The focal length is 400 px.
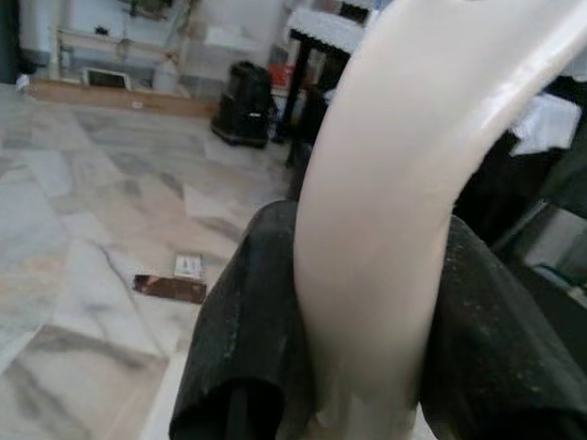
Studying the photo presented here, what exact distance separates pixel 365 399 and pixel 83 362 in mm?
984

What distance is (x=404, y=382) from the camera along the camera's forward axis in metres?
0.063

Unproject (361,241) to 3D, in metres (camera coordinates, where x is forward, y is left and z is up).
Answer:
(0.069, -0.011, -0.004)

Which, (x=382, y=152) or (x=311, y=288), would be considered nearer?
(x=311, y=288)

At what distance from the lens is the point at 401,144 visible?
0.262ft

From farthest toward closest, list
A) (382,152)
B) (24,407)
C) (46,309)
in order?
(46,309), (24,407), (382,152)

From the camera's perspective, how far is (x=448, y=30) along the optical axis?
0.072m

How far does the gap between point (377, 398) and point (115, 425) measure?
905 millimetres

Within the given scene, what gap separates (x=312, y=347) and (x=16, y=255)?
4.105ft

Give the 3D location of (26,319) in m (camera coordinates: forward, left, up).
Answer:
(0.919, 0.619, -0.230)

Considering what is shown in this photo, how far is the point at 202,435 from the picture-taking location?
74mm

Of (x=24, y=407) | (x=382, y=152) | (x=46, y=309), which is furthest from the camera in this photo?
(x=46, y=309)

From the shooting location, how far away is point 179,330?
1025mm

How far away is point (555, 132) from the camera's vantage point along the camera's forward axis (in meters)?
1.139

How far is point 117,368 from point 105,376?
0.095 feet

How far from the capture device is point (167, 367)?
928mm

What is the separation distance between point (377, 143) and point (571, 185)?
1.078 meters

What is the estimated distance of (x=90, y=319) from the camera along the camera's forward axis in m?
0.970

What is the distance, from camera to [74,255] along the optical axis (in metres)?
1.126

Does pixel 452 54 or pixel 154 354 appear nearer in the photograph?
pixel 452 54

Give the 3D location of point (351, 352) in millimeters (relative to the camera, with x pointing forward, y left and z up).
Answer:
(61, -9, -20)
